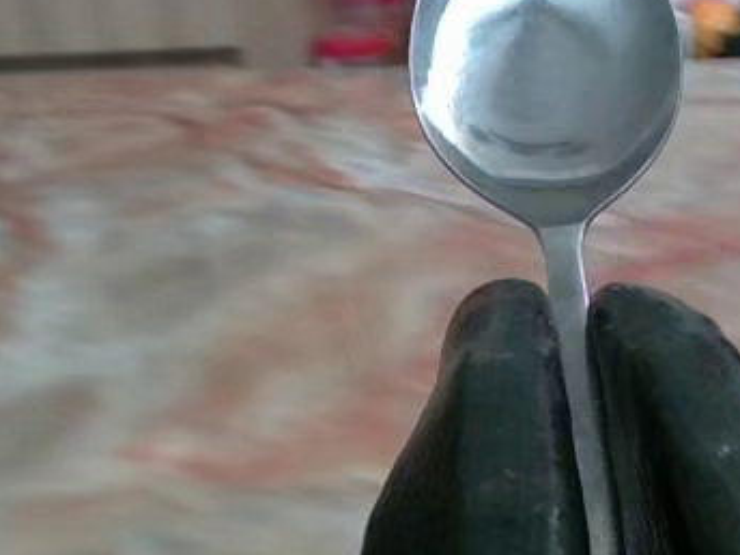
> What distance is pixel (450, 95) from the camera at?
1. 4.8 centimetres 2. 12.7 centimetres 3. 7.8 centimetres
2.
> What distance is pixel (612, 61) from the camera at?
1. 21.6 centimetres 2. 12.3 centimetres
2.
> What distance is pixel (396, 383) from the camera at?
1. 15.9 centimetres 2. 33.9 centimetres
2.
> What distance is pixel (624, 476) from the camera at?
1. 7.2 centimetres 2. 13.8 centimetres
1.
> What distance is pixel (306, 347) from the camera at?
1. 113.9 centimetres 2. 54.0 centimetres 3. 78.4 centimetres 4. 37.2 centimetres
4.
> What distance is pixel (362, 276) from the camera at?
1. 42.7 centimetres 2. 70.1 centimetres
1.
